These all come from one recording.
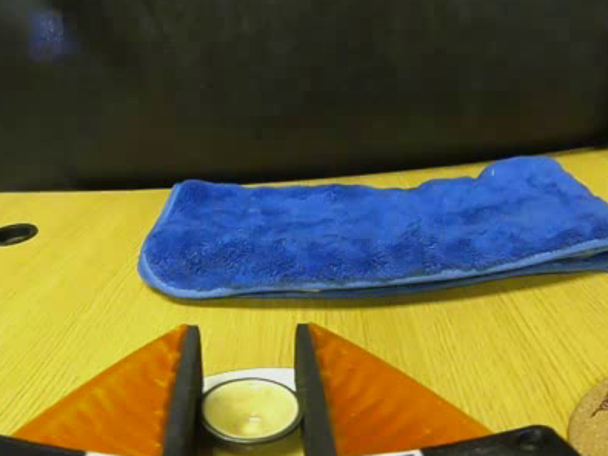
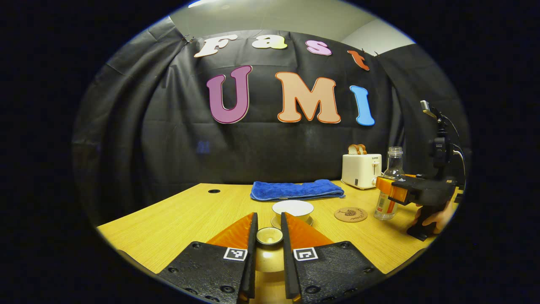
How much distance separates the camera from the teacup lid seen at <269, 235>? 108 millimetres.
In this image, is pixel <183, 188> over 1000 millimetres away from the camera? Nope.
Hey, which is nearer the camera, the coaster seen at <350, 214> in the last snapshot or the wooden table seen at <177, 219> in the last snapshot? The wooden table.
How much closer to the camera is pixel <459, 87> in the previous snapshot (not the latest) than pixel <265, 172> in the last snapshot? 205 millimetres.
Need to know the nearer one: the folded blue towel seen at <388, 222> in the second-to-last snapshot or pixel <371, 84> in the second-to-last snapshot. The folded blue towel seen at <388, 222> in the second-to-last snapshot.
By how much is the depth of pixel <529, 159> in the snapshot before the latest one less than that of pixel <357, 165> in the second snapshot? 87 millimetres.
